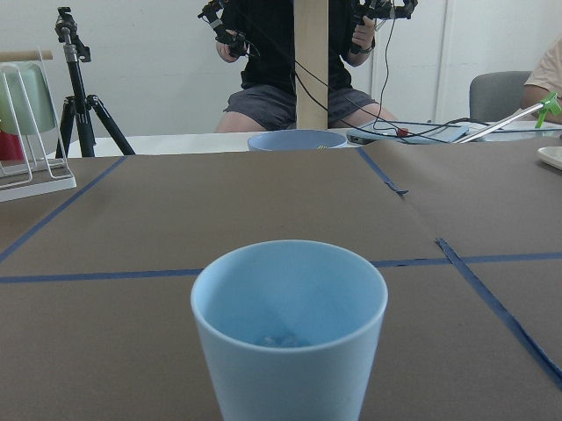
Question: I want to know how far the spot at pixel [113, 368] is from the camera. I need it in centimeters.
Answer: approx. 24.1 cm

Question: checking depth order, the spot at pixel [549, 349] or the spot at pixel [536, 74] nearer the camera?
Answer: the spot at pixel [549, 349]

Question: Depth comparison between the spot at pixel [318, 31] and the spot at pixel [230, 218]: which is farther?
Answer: the spot at pixel [318, 31]

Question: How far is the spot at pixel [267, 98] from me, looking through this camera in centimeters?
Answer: approx. 149.5 cm

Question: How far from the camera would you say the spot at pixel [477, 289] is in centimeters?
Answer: approx. 30.4 cm

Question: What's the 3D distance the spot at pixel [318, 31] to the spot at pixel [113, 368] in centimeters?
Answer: approx. 114.5 cm

